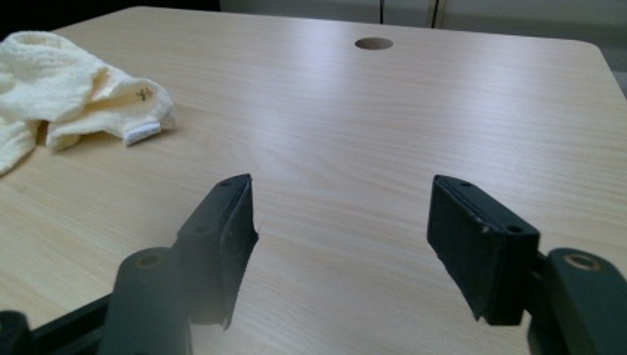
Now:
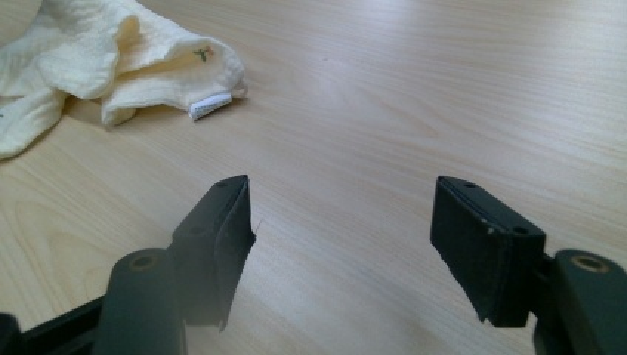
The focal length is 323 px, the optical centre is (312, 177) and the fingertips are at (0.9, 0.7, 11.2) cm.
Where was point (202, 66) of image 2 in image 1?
[141, 103]
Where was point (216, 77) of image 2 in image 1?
[150, 111]
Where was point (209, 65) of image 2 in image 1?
[146, 103]
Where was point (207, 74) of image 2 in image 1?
[144, 109]
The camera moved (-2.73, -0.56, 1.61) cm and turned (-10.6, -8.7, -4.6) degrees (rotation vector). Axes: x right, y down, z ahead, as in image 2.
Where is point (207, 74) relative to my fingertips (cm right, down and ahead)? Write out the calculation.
Match in image 1: (144, 109)
Lens distortion: too large to triangulate
Depth by eye: about 22.8 cm
Right of the camera = (x - centre x) * depth / focal length = (207 - 312) * 22.8 / 323 = -7.4 cm
Down from the camera = (y - centre y) * depth / focal length = (74 - 177) * 22.8 / 323 = -7.3 cm
From the fingertips = (right, down, depth) - fingertips = (-7.4, -7.3, 22.8) - (0.9, 0.7, 11.2) = (-8.3, -8.0, 11.6) cm
Would the fingertips close on that exact spot? no
